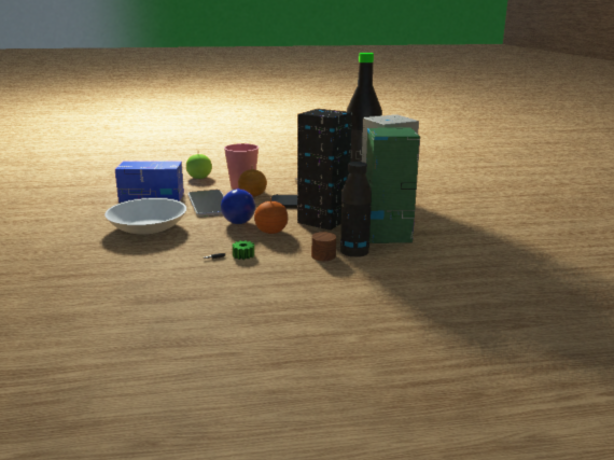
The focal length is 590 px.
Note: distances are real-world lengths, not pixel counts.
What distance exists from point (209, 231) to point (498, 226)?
0.55 meters

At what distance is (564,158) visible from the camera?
161.3cm

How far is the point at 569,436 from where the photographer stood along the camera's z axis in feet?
1.94

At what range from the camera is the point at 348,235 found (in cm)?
98.4

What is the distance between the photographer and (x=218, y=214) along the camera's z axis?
3.874ft

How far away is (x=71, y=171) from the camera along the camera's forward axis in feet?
4.83

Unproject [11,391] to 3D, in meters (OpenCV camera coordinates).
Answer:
(-0.325, 0.178, 0.650)

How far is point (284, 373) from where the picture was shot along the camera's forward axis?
0.69m

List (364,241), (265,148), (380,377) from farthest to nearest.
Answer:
(265,148), (364,241), (380,377)

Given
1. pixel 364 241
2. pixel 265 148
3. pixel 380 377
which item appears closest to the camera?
pixel 380 377

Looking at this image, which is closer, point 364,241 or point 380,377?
point 380,377

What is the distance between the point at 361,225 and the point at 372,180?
86 millimetres

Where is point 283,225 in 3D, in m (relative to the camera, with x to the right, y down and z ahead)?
(-0.042, -0.008, 1.075)

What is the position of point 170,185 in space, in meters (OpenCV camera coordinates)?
(-0.287, -0.093, 1.243)

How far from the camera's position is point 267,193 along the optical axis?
1.32 meters

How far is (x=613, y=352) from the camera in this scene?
28.78 inches

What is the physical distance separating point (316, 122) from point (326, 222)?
0.613ft

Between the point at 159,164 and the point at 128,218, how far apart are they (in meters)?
0.18

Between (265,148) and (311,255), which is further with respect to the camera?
(265,148)

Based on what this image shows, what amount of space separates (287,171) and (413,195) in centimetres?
52.3

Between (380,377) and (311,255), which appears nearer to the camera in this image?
(380,377)

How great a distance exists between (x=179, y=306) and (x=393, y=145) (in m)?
0.44

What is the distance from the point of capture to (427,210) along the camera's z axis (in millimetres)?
1215
